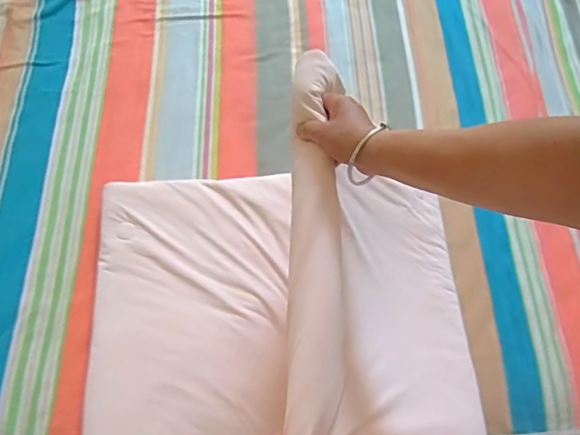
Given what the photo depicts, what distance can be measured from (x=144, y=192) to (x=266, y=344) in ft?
1.16

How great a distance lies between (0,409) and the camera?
761 mm

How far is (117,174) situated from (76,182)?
76 millimetres

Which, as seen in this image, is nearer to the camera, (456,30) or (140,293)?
(140,293)

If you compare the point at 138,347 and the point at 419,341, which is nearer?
the point at 419,341

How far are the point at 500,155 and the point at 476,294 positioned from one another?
440 millimetres

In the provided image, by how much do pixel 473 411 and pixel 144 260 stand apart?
57.3cm

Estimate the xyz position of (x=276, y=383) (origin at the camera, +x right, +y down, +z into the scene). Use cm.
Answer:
(-1.9, 25.7, 71.0)

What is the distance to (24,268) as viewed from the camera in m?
0.87

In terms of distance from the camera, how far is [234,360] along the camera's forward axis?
2.362 feet

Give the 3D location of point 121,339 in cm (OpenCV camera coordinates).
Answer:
(-25.8, 19.1, 74.2)

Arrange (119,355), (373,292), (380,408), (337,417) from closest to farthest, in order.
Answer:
(337,417), (380,408), (373,292), (119,355)

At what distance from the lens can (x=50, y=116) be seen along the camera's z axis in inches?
40.17

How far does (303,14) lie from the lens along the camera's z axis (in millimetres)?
1142

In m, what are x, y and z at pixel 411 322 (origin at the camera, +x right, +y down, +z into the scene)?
(0.175, 0.151, 0.649)

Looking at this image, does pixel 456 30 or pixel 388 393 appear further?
pixel 456 30

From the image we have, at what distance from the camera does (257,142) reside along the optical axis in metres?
0.98

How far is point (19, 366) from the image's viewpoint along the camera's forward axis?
2.594 ft

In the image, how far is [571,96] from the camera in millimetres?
985

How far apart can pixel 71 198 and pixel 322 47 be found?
2.023 ft

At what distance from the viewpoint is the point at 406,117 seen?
966 mm

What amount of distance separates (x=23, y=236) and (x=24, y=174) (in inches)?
5.17

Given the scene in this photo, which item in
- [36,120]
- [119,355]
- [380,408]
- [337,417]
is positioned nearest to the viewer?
[337,417]
